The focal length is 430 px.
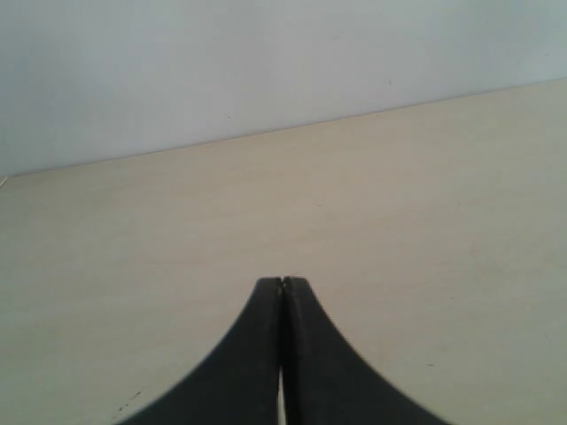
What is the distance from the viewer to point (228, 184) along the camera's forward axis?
56.6cm

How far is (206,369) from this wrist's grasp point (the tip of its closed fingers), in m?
0.05

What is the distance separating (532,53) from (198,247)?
570 millimetres

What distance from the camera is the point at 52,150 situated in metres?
0.66

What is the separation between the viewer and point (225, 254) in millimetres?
446

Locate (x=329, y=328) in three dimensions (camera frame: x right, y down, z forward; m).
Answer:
(0.010, 0.028, 0.089)

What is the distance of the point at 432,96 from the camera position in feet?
2.24

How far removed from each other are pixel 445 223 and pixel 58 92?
53.1 centimetres

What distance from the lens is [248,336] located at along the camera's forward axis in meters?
0.08

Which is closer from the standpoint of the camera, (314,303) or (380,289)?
(314,303)

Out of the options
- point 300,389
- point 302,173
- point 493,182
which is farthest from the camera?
point 302,173

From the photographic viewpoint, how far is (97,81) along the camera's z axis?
1.992 ft

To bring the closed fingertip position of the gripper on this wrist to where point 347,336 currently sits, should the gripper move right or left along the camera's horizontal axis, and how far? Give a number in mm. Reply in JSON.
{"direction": "right", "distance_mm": 49}

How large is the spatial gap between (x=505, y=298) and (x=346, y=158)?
27.6 cm

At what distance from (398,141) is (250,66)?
9.13 inches

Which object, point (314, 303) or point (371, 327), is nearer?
point (314, 303)

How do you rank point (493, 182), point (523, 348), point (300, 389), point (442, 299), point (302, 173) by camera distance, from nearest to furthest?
point (300, 389)
point (523, 348)
point (442, 299)
point (493, 182)
point (302, 173)

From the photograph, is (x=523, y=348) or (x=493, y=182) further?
(x=493, y=182)

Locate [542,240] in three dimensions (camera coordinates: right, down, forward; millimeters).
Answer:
(232, 43, 393)

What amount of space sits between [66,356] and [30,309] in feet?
0.29

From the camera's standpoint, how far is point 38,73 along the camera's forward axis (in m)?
0.59

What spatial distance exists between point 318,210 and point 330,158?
0.385 feet

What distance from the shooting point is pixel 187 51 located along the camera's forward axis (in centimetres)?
59.7

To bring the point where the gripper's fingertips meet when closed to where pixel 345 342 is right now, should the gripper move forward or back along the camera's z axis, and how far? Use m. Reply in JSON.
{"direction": "back", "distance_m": 0.035}

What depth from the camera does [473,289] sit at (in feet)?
1.17

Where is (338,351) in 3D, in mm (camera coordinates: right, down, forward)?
(10, 29, 81)

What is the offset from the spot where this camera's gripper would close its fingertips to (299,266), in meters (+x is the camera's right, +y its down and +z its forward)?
(0.014, 0.039, 0.293)
